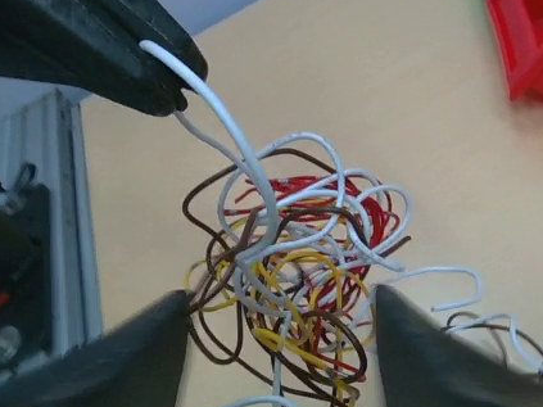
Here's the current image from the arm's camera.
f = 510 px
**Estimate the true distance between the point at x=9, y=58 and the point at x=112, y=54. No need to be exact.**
2 in

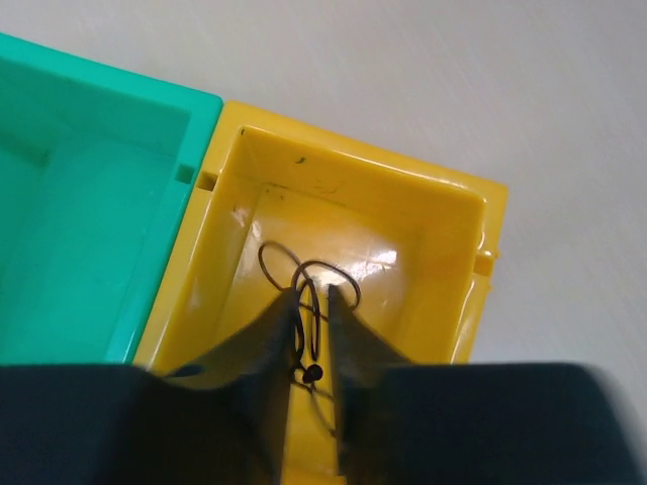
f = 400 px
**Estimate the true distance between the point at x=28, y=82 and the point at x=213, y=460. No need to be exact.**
8 in

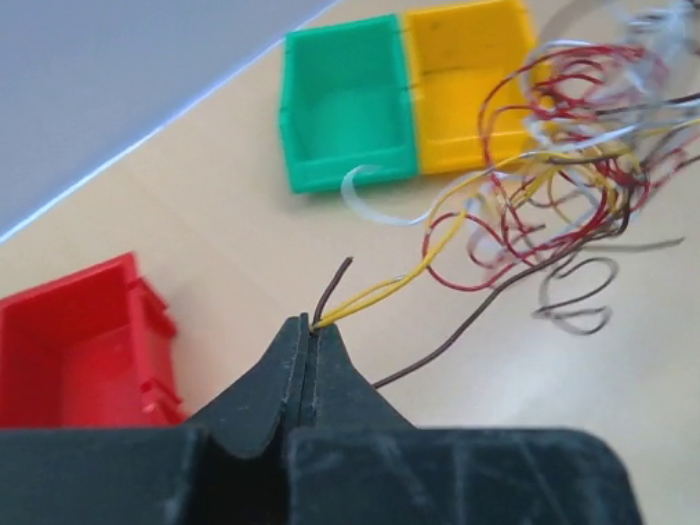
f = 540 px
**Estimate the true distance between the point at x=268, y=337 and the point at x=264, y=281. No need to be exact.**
2 in

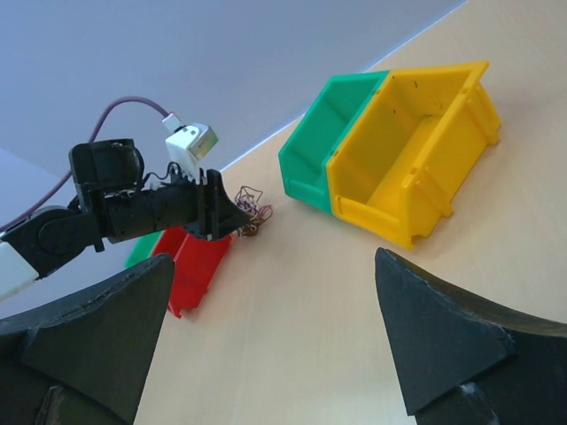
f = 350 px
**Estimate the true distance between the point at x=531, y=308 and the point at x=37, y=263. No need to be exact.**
17 in

